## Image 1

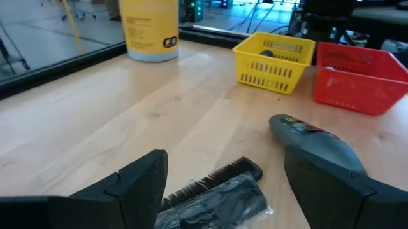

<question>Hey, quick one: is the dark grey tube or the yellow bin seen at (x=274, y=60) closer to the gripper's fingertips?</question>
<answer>dark grey tube</answer>
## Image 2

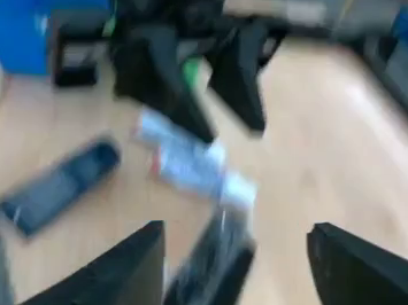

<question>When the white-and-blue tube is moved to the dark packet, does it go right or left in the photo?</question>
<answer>left</answer>
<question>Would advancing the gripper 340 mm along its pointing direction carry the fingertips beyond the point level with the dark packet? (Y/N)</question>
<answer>Y</answer>
